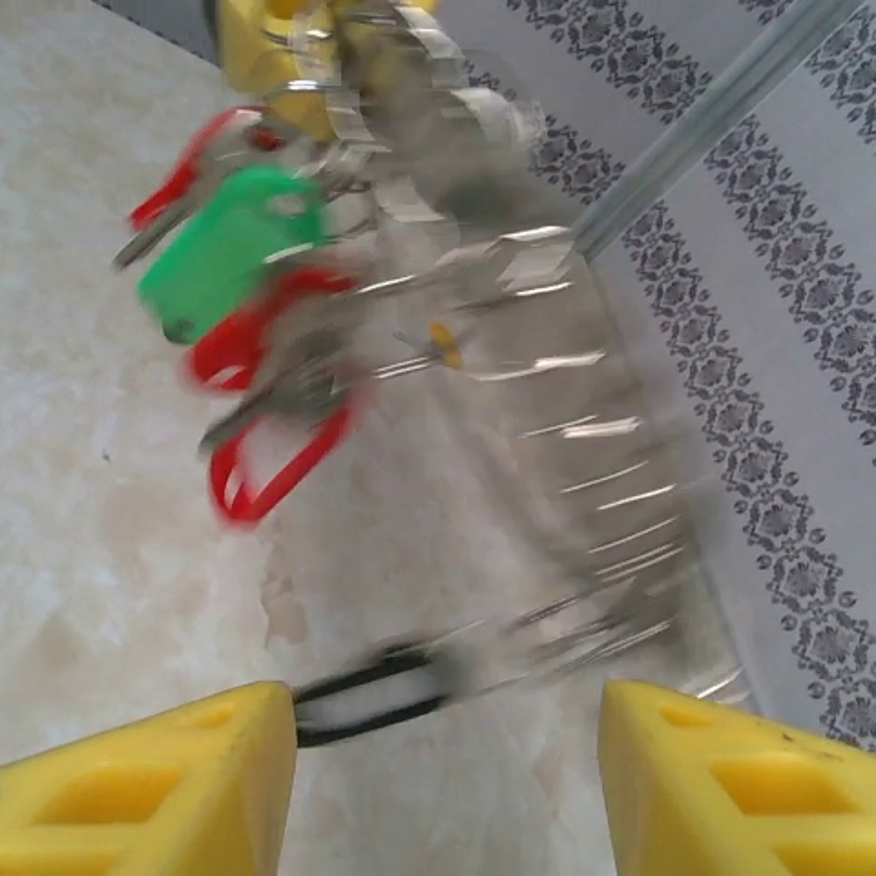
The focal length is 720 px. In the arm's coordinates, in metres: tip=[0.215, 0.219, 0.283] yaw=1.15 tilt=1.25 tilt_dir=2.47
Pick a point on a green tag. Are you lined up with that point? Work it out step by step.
Green tag: at (236, 245)
Going straight down, the gripper lands: below the image
Gap right in the image: about -0.042 m
Gap up in the image: about 0.085 m
Image right, in the arm's axes = (cos(yaw), sin(yaw)) = (cos(1.15), sin(1.15)) = (0.408, 0.913)
Image up, in the arm's axes = (-sin(yaw), cos(yaw)) = (-0.913, 0.408)
Move = gap right * image right + gap up * image up = -0.042 * (0.408, 0.913) + 0.085 * (-0.913, 0.408) = (-0.095, -0.004) m
Target = tip + move = (0.215, 0.219) + (-0.095, -0.004) = (0.120, 0.215) m
Length of the move = sqrt((-0.095)^2 + (-0.004)^2) = 0.095 m
Lined up (within 0.02 m)? 0.095 >= 0.02, so no
